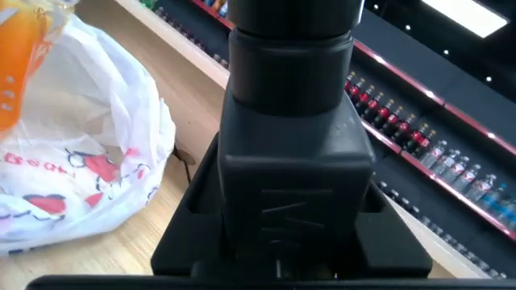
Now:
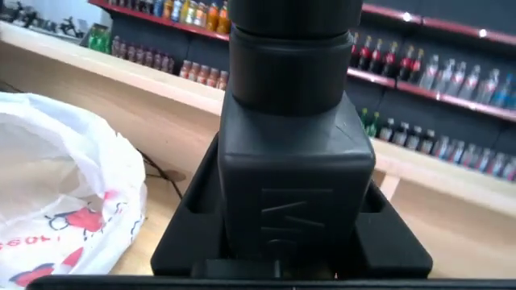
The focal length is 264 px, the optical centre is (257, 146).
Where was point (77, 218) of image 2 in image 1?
[94, 163]
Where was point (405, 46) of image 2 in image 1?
[420, 121]
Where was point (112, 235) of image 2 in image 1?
[131, 194]
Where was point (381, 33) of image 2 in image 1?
[403, 101]
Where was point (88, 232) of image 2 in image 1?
[101, 180]
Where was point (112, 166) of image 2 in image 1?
[146, 126]
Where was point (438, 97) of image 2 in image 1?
[432, 176]
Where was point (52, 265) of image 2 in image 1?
[64, 199]
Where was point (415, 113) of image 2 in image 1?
[407, 185]
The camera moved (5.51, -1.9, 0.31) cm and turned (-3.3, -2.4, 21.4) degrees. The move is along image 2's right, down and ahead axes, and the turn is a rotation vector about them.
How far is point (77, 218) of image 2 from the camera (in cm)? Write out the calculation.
Same point in image 1: (94, 163)
Lens distortion: small
With the camera's turn undone = (94, 163) rotated by (3.3, 2.4, -21.4) degrees = (124, 202)
Shift in x = 124 - 77 = 47 px
Pixels from centre = 124 - 257 = -133 px
Depth = (focal length × move right - pixels from centre × move ahead) / shift = (264 × 5.51 - (-133) × 0.31) / 47 = (1454.64 - (-41.23)) / 47 = 1495.87 / 47 = 31.8 cm
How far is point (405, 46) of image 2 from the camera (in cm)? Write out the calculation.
Same point in image 1: (420, 121)
Lens distortion: small
With the camera's turn undone = (420, 121) rotated by (3.3, 2.4, -21.4) degrees = (414, 43)
Shift in x = 414 - 405 = 9 px, too small to triangulate
Depth ≈ 167.4 cm
